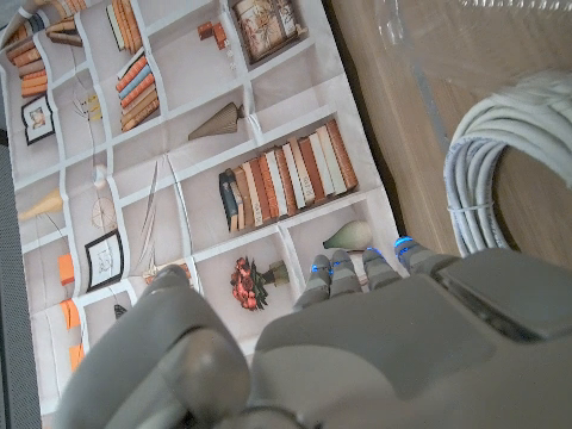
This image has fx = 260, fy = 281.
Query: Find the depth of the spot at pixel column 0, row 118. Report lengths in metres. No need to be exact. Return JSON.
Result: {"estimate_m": 1.21}
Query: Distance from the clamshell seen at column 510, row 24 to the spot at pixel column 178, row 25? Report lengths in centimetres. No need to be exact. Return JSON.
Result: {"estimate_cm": 64}
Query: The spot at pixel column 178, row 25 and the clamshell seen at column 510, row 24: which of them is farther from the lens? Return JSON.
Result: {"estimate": "spot at pixel column 178, row 25"}
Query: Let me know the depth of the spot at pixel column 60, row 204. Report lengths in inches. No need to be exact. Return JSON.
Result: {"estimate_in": 24}
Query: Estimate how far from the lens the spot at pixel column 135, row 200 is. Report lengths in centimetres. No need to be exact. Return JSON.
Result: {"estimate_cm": 57}
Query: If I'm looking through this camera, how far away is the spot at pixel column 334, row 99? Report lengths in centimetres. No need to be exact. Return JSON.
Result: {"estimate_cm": 50}
